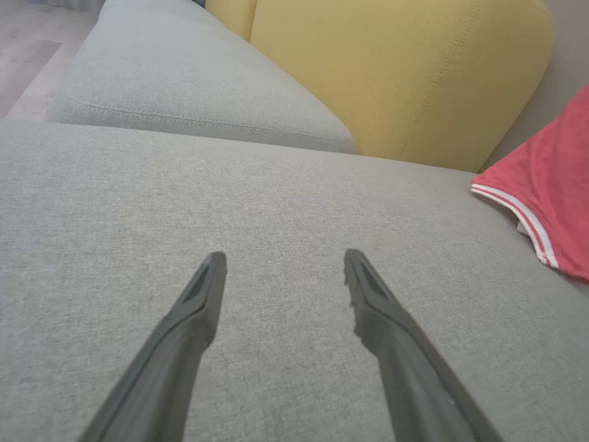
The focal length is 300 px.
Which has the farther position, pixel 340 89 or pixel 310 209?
pixel 340 89

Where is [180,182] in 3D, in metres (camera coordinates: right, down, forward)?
(-0.089, -0.030, 0.233)

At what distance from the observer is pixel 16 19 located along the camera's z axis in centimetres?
187.8

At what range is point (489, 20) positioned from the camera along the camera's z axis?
515 mm

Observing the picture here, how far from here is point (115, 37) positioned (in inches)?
26.11

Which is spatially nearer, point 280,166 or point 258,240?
point 258,240

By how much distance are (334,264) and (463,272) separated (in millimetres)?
118

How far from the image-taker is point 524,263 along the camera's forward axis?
29.4cm

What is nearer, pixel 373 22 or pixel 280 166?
pixel 280 166

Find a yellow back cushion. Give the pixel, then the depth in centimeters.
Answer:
(394,74), 62.6 centimeters

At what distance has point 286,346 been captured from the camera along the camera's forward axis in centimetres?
14.8

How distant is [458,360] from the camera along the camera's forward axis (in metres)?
0.175

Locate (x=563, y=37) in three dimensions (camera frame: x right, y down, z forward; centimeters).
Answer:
(54.2, -37.0, 60.5)

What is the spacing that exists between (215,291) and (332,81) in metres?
0.822

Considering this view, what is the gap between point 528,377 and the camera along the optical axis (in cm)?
18.1

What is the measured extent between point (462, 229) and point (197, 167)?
0.263 metres

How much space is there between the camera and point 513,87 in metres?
0.606

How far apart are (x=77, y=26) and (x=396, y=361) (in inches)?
119.63
